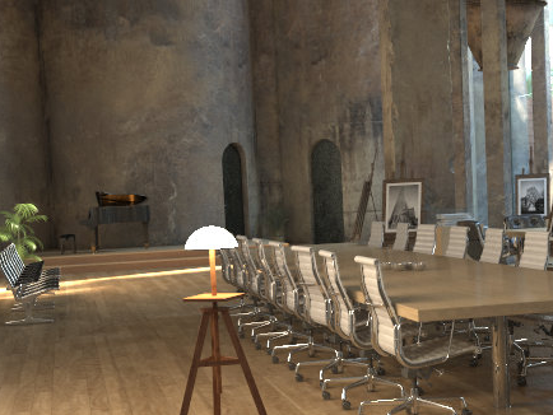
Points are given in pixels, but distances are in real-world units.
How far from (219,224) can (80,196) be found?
322 cm

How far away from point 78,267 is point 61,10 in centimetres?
657

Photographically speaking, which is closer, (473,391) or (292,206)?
(473,391)

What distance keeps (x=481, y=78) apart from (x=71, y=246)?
11.1 metres

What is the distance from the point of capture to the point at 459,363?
880cm

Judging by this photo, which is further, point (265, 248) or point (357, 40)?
point (357, 40)

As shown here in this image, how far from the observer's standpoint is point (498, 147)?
19.0m

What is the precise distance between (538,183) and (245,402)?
16.2 meters

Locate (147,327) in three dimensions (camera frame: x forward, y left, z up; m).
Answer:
(12.36, 1.43, -1.34)

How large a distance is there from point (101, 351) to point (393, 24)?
1071 centimetres

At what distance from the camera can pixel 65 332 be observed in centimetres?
1227

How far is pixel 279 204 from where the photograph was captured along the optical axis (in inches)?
1094

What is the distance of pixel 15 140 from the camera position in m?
25.4

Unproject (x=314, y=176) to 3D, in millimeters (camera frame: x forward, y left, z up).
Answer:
(27053, -910, 739)

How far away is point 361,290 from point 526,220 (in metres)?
10.4

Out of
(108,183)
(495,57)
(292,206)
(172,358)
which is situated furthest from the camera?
(292,206)

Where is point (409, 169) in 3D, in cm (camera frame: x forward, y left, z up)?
(1963, -233, 65)

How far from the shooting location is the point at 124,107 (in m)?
25.2

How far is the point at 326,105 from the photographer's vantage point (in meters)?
26.6

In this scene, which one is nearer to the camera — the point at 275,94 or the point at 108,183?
the point at 108,183

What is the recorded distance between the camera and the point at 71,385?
8.73 m

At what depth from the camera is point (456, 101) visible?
20.8 metres

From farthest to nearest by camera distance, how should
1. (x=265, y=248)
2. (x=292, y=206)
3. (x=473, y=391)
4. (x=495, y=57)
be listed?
(x=292, y=206), (x=495, y=57), (x=265, y=248), (x=473, y=391)
